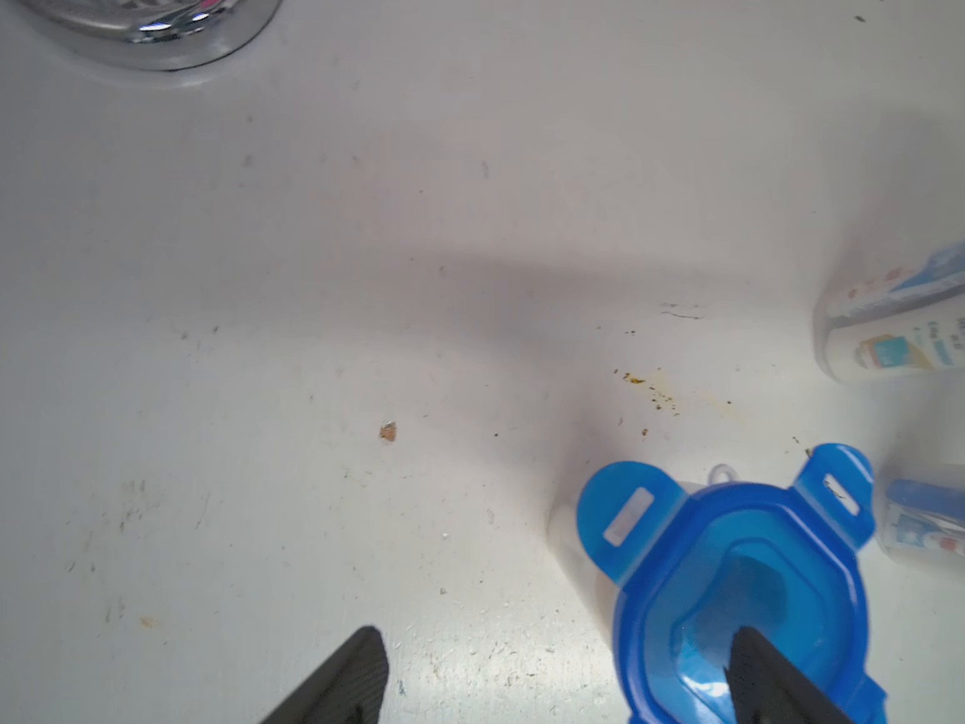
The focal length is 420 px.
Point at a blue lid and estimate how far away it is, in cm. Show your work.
Location: (735, 556)
Edges: (615, 610), (864, 595)
Size in pixels = √((864 - 615)² + (610 - 595)²) = 249 px
Actual size ≈ 8.5 cm
Distance from the camera = focal length × actual size / size in pixels = 420 × 8.5 / 249 = 14.3 cm
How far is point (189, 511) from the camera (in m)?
0.228
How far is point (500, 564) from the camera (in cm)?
25.8
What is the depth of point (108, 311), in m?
0.226
